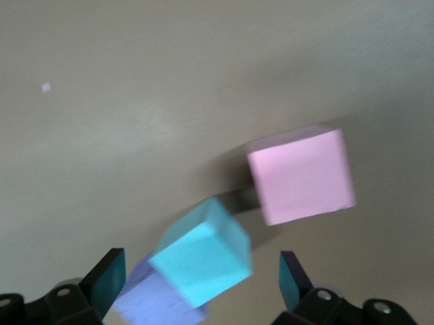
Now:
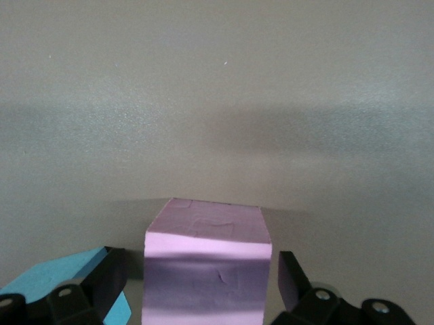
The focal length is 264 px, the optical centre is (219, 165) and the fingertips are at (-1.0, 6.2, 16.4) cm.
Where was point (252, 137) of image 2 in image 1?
[291, 72]
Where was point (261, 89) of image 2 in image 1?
[286, 34]
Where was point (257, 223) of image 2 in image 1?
[319, 128]
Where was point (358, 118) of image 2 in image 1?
[367, 27]
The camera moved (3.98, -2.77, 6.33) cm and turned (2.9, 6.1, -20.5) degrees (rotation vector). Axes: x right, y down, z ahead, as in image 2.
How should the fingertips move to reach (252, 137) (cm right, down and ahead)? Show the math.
Same point in image 1: (291, 72)
Lens distortion: small
Corrected for the turn = (291, 72) rotated by (-2.9, -6.1, 20.5) degrees = (286, 114)
Parallax in x = 286 - 252 = 34 px
Pixels from centre = 286 - 219 = 67 px
Depth = (focal length * move right - pixels from centre * move ahead) / parallax = (264 * 3.98 - 67 * 6.33) / 34 = (1050.72 - 424.11) / 34 = 626.61 / 34 = 18.4 cm
Right of the camera = (x - centre x) * depth / focal length = (252 - 219) * 18.4 / 264 = 2.3 cm
Down from the camera = (y - centre y) * depth / focal length = (137 - 165) * 18.4 / 264 = -2.0 cm
From the fingertips = (right, down, depth) - fingertips = (2.3, -2.0, 18.4) - (-1.0, 6.2, 16.4) = (3.3, -8.2, 2.0) cm
Between the fingers? no
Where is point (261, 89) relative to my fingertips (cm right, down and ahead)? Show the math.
Same point in image 1: (286, 34)
Lens distortion: small
Corrected for the turn = (286, 34) rotated by (-2.9, -6.1, 20.5) degrees = (293, 79)
Parallax in x = 293 - 261 = 32 px
Pixels from centre = 293 - 219 = 74 px
Depth = (focal length * move right - pixels from centre * move ahead) / parallax = (264 * 3.98 - 74 * 6.33) / 32 = (1050.72 - 468.42) / 32 = 582.3 / 32 = 18.2 cm
Right of the camera = (x - centre x) * depth / focal length = (261 - 219) * 18.2 / 264 = 2.9 cm
Down from the camera = (y - centre y) * depth / focal length = (89 - 165) * 18.2 / 264 = -5.2 cm
From the fingertips = (right, down, depth) - fingertips = (2.9, -5.2, 18.2) - (-1.0, 6.2, 16.4) = (3.9, -11.4, 1.8) cm
Between the fingers? no
